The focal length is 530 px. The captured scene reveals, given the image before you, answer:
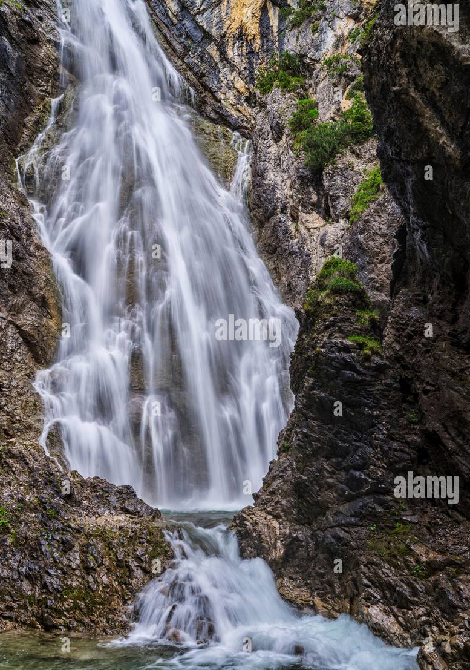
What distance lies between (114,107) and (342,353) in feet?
73.9

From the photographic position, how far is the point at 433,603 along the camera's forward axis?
7086 mm

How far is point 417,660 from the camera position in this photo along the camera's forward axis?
660cm

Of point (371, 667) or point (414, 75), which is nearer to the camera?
point (371, 667)

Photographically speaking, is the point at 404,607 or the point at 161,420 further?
the point at 161,420

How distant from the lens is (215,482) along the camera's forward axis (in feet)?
54.2

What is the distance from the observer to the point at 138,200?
2323 centimetres

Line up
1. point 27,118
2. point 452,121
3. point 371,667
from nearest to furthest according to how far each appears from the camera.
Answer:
point 371,667
point 452,121
point 27,118

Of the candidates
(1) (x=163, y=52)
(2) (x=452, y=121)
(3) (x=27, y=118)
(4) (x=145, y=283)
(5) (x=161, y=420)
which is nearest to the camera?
(2) (x=452, y=121)

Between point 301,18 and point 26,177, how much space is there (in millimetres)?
17622

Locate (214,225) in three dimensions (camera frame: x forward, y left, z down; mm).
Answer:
(23888, 906, -4868)

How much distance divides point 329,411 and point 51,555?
5567 millimetres

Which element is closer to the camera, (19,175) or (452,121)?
(452,121)

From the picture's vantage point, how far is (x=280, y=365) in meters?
19.4

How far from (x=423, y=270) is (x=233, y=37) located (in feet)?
85.9

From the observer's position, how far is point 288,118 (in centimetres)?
2650

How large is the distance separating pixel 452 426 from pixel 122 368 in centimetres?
1168

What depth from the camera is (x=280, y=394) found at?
732 inches

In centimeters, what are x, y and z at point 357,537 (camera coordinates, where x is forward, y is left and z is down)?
(866, -205, 340)

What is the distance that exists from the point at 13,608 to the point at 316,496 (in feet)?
17.7

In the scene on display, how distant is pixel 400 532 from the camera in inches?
328

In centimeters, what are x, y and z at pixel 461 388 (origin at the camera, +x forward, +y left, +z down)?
(867, -376, 89)

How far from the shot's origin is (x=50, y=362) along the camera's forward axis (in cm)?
1642
